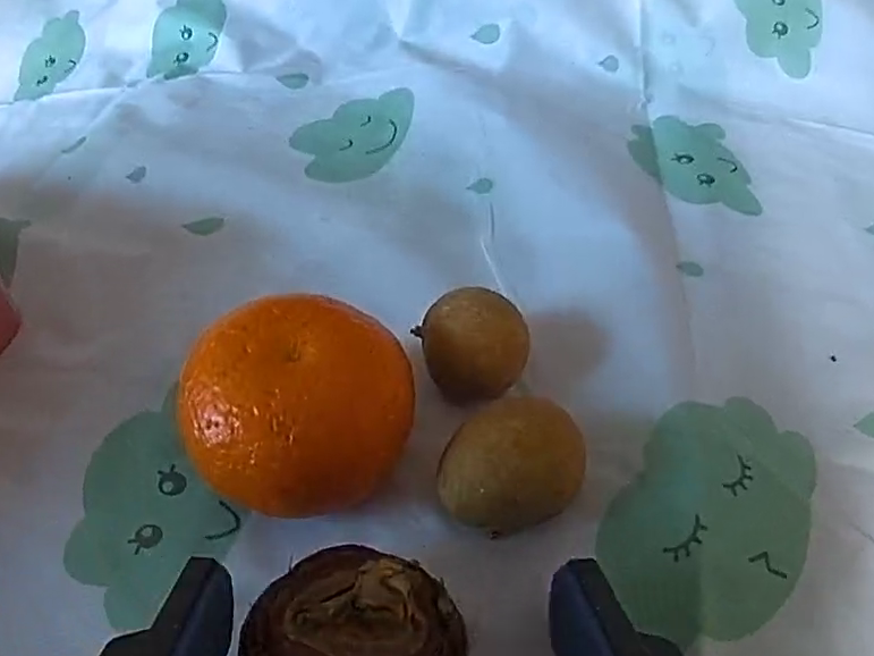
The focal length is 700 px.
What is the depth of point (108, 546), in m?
0.141
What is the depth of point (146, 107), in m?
0.276
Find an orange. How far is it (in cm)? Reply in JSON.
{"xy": [294, 393], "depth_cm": 12.5}
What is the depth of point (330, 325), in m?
0.132
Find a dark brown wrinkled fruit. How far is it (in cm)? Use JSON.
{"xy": [350, 644], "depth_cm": 10.3}
